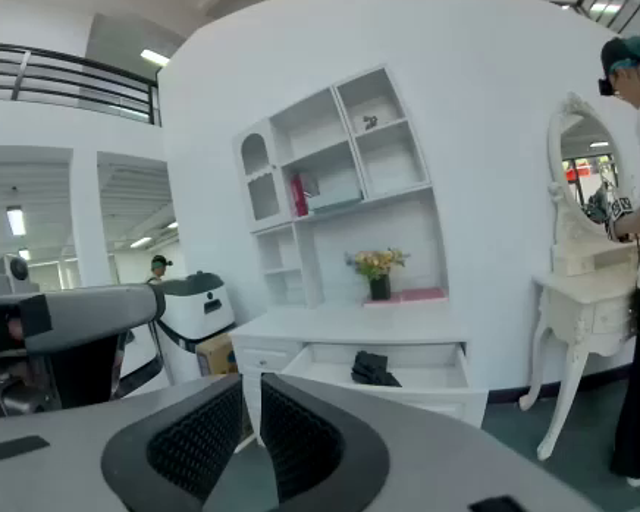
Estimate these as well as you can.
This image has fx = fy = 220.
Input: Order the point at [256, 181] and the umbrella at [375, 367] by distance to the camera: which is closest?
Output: The umbrella at [375, 367].
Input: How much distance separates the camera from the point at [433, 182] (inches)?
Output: ~38.4 inches.
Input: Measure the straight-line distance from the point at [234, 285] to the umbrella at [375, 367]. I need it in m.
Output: ~1.361 metres.
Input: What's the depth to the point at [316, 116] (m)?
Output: ~1.297 metres.
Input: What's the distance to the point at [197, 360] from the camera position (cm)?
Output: ~105.5 centimetres.
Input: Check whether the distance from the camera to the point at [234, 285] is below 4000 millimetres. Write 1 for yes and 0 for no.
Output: 1
